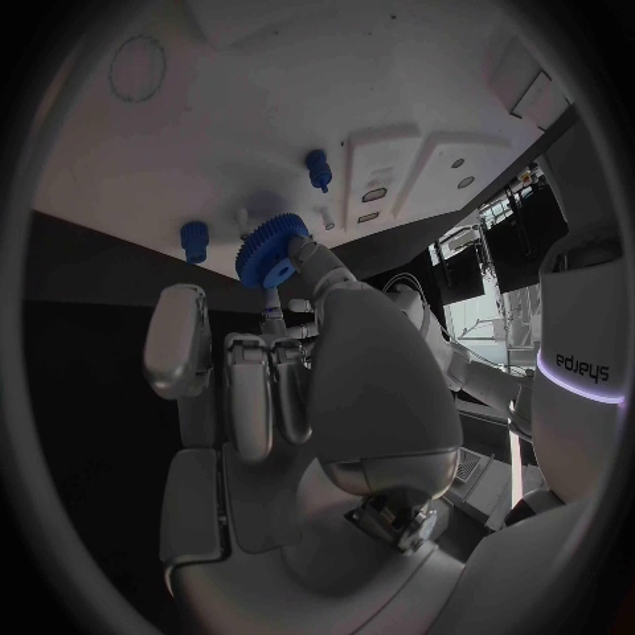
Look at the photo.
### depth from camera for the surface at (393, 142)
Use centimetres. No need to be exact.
9 cm

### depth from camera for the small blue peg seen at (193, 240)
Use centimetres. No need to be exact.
11 cm

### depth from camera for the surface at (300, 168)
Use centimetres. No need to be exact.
10 cm

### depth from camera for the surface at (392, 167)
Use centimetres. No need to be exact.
11 cm

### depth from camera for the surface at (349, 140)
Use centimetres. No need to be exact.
9 cm

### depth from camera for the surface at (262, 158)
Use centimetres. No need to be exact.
9 cm

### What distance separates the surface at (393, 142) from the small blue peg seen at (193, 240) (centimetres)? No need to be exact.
15 cm

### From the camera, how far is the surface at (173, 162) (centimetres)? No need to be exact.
6 cm

